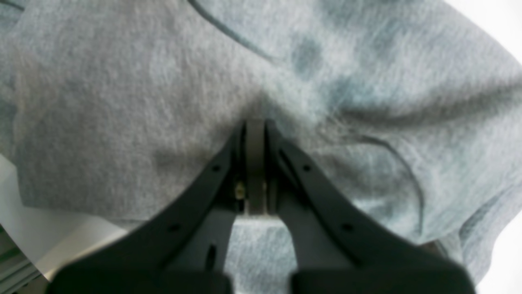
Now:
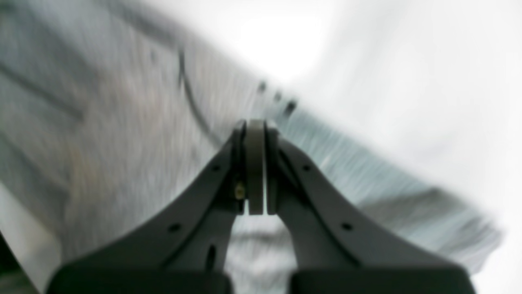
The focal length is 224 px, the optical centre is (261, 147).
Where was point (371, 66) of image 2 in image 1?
out of view
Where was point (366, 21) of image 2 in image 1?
out of view
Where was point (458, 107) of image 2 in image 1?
out of view
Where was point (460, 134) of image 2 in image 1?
out of view
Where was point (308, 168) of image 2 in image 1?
on the gripper
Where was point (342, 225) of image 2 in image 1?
on the gripper
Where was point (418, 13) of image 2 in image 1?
out of view
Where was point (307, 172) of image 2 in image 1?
on the gripper
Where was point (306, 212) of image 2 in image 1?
on the gripper
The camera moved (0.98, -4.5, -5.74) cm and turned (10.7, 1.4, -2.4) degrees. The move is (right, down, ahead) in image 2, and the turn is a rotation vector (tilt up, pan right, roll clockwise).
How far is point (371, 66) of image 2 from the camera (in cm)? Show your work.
Same point in image 1: out of view, so can't triangulate
Depth by eye ≈ 18.6 cm
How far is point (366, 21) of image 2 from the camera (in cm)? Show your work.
Same point in image 1: out of view, so can't triangulate
Depth by eye ≈ 18.7 cm
